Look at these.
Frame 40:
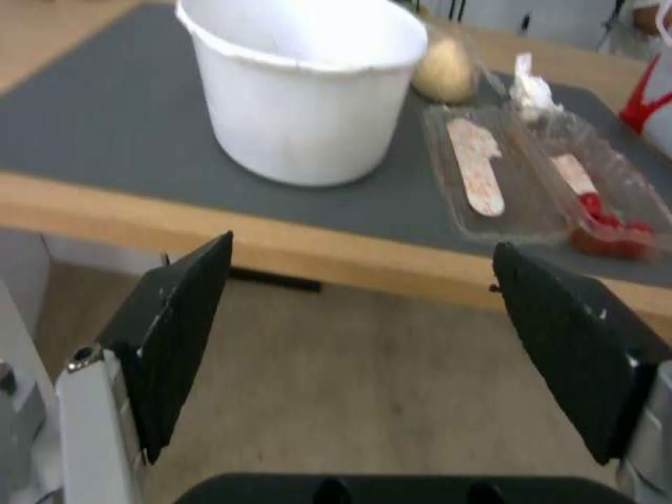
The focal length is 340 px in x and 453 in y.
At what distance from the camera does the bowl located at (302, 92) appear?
248 millimetres
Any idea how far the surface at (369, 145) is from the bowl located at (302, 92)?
80 millimetres
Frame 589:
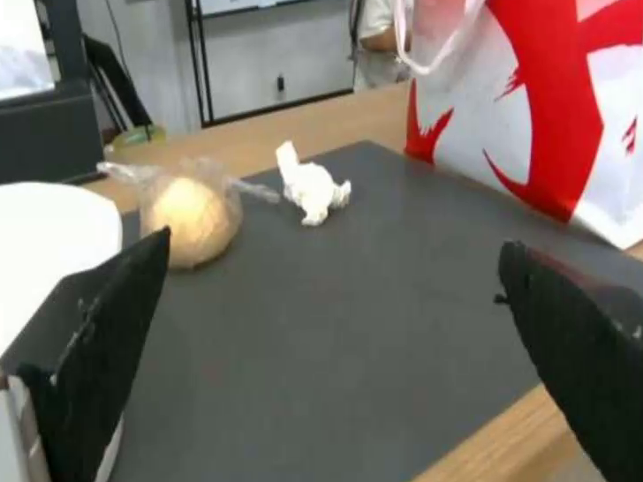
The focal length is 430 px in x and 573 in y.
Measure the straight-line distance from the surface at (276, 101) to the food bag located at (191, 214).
3281 millimetres
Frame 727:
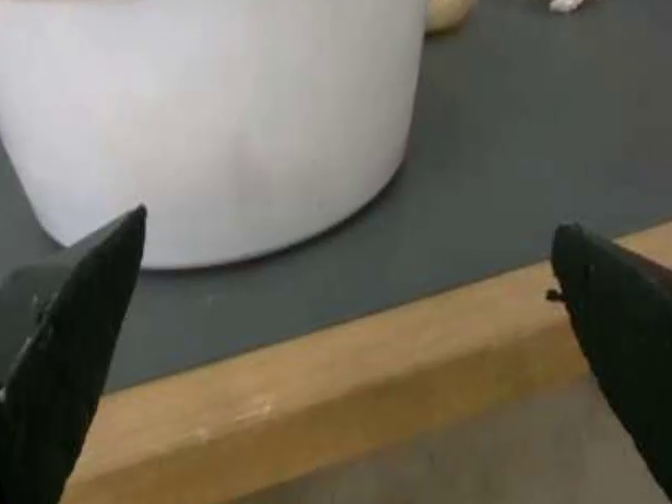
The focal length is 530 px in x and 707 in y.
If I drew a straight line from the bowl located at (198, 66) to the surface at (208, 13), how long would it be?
13 millimetres
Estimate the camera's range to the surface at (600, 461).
1129 millimetres
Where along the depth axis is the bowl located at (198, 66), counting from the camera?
158 millimetres
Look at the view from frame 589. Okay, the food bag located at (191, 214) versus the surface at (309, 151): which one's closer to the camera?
The food bag located at (191, 214)
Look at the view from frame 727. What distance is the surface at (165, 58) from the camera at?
155 millimetres
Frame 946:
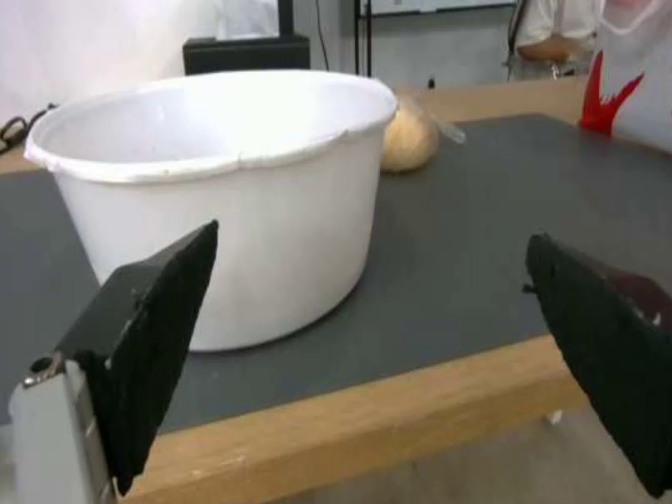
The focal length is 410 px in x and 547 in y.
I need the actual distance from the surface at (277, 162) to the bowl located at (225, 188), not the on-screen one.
25 millimetres
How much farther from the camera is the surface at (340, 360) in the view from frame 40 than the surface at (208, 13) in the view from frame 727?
981 millimetres
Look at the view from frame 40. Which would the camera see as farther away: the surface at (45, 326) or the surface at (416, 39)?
The surface at (45, 326)
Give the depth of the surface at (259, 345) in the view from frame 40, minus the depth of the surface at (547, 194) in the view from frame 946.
732 millimetres
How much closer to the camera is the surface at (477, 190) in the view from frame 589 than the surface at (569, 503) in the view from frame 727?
574 millimetres
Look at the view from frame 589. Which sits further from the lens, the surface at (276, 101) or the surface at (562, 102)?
The surface at (276, 101)
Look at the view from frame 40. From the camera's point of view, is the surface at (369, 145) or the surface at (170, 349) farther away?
The surface at (369, 145)
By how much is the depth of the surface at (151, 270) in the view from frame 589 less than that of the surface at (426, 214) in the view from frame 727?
116 millimetres
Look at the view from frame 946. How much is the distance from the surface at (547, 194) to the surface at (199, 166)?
345 millimetres
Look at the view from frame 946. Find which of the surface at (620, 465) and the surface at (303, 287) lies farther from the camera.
The surface at (620, 465)
